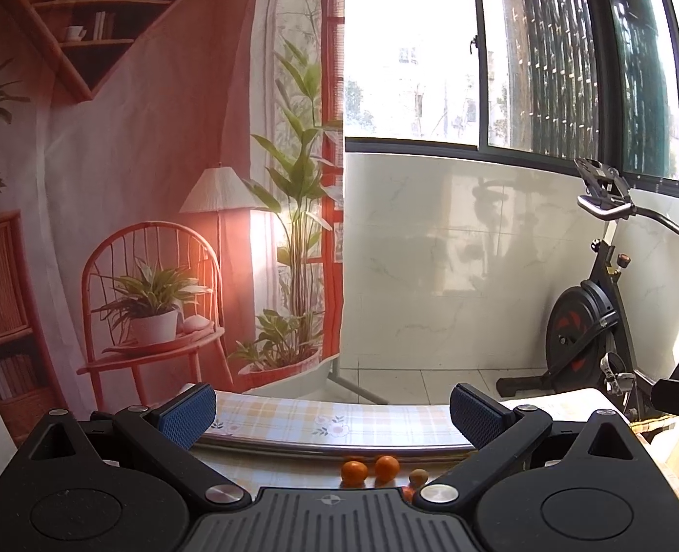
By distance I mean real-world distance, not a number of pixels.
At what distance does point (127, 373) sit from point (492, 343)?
5.107 ft

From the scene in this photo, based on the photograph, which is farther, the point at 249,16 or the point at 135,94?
the point at 249,16

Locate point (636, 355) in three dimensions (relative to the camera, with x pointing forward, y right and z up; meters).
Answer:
(1.090, 1.213, -0.296)

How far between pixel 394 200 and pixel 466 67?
761mm

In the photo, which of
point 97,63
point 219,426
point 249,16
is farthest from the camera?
point 249,16

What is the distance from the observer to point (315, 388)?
1416 millimetres

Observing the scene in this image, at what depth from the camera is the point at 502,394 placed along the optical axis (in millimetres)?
1467

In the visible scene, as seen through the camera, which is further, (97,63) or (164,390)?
(164,390)

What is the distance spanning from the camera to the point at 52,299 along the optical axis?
2.270 feet

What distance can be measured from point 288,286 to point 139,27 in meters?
0.934

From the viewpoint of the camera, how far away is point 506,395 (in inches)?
57.27

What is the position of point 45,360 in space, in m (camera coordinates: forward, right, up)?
(0.686, -0.749, -0.200)

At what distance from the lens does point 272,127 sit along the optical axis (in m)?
1.035

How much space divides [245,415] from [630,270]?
1.559 metres

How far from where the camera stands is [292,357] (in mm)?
1273

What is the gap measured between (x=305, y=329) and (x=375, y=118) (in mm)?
976

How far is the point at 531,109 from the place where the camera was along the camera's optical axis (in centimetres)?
153.1

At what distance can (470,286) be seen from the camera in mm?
1588

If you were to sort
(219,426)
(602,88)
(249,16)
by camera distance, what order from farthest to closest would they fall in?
(602,88) > (249,16) > (219,426)

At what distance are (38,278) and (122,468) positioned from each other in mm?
903

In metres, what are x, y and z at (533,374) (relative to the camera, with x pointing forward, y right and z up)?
(1.611, 0.986, -0.481)

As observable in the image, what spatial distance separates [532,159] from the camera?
4.830 feet

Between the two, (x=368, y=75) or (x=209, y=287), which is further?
(x=368, y=75)
